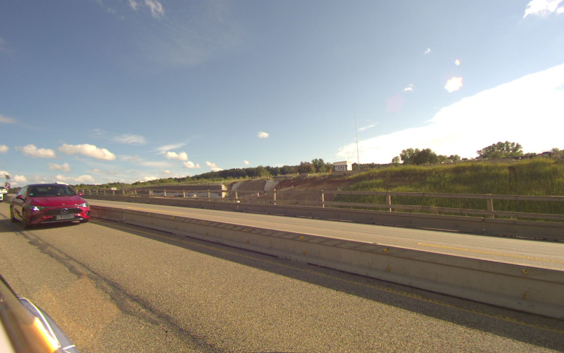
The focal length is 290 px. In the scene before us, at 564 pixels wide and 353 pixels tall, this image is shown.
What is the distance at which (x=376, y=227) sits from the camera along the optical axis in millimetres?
10228

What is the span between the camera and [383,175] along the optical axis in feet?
171

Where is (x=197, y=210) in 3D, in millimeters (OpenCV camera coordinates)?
(-4817, 2059, 17685)

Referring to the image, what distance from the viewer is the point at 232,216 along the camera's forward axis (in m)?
13.9

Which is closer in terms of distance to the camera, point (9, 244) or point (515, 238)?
point (9, 244)

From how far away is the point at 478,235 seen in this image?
28.4 feet

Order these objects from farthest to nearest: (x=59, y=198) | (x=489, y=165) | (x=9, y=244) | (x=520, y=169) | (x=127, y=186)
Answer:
(x=489, y=165) > (x=520, y=169) > (x=127, y=186) > (x=59, y=198) > (x=9, y=244)

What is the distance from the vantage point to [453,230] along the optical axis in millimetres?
9692

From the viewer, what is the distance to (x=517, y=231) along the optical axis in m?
8.75

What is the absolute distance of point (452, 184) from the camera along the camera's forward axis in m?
40.9

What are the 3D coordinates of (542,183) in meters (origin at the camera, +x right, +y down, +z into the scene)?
(30.40, 0.85, 33.61)

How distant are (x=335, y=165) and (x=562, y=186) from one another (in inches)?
1999

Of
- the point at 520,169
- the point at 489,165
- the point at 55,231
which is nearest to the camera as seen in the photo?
the point at 55,231

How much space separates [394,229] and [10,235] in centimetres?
1180

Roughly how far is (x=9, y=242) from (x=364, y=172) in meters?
57.0

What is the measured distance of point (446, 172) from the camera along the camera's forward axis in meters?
44.2

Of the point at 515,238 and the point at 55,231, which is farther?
the point at 55,231

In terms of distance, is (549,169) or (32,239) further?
(549,169)

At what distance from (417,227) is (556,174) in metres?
36.0

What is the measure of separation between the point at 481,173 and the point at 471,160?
11.2ft

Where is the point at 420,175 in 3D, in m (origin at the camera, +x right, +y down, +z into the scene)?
(22.78, -0.05, 46.64)

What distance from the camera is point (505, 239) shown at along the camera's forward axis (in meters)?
8.13

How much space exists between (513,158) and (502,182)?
744cm
